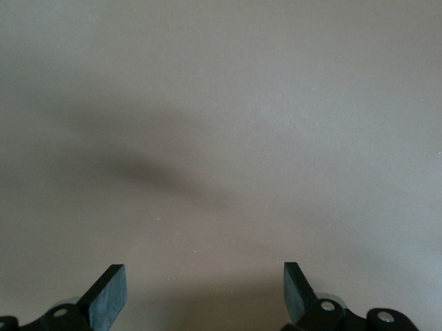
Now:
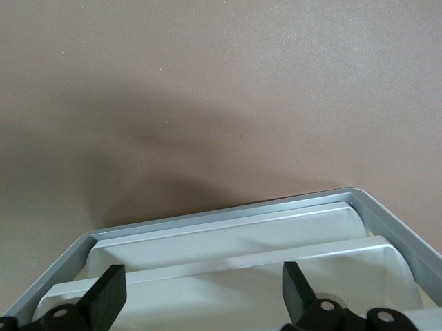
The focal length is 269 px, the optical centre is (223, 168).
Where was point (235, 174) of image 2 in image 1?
out of view
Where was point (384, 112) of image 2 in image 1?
hidden
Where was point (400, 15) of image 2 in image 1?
[369, 276]
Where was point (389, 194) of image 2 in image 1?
out of view
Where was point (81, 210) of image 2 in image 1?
out of view
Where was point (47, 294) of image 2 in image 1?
out of view
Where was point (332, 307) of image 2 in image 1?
on the gripper
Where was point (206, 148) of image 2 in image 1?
out of view
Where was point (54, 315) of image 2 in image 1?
on the gripper
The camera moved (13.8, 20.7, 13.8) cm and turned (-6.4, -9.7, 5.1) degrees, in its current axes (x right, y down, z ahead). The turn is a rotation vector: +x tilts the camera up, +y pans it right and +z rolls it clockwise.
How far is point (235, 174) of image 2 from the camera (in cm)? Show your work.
In image 1: out of view, so can't triangulate
Depth ≈ 25.8 cm
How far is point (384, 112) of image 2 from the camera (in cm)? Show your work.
In image 1: hidden, so can't triangulate
Depth ≈ 23.0 cm
